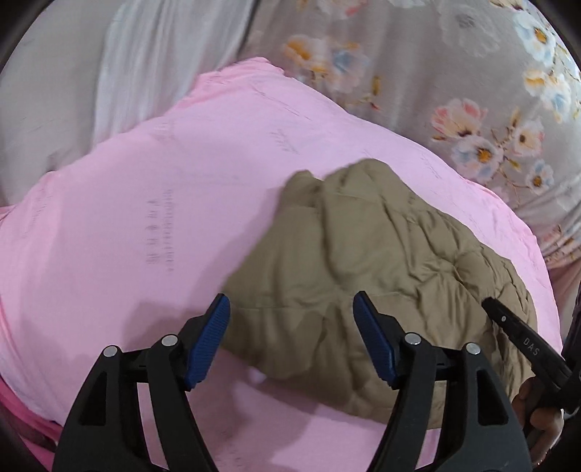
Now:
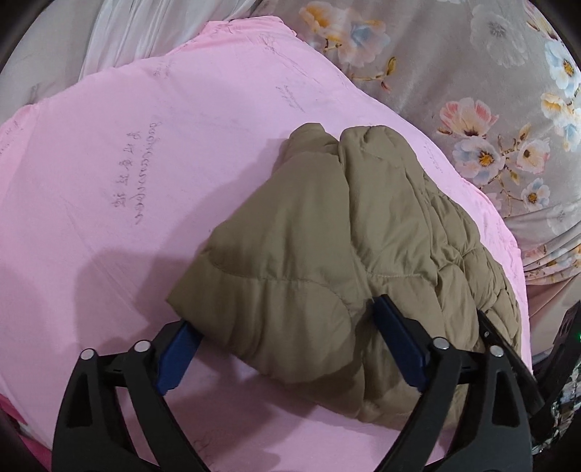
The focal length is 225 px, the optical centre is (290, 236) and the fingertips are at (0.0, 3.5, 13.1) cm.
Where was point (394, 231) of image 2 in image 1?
[368, 261]
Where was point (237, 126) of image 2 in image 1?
[238, 181]
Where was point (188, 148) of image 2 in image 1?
[200, 209]
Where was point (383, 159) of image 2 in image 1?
[357, 197]
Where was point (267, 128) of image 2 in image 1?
[265, 178]
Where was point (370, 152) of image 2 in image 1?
[346, 194]
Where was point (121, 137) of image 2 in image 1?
[142, 204]
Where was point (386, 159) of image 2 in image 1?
[360, 197]
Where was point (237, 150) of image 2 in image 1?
[241, 205]
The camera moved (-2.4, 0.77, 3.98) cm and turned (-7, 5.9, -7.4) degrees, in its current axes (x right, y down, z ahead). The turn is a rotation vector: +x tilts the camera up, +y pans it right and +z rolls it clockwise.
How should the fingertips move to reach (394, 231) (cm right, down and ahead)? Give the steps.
Match in image 1: (368, 261)
Lens distortion: too large to triangulate
Estimated depth ≈ 11.9 cm
Right of the camera ≈ 5.9 cm
Down from the camera ≈ -0.3 cm
Offset = (right, down, depth) − fingertips = (5.9, -0.3, 11.9) − (0.0, 3.5, 13.1) = (5.9, -3.8, -1.2) cm
Between the fingers? no
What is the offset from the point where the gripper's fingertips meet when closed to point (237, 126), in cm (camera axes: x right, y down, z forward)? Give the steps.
Match in image 1: (238, 181)
Lens distortion: too large to triangulate
Estimated depth ≈ 21.6 cm
Right of the camera ≈ -5.7 cm
Down from the camera ≈ -11.8 cm
Offset = (right, down, depth) − fingertips = (-5.7, -11.8, 21.6) − (0.0, 3.5, 13.1) = (-5.7, -15.3, 8.5) cm
Between the fingers? no
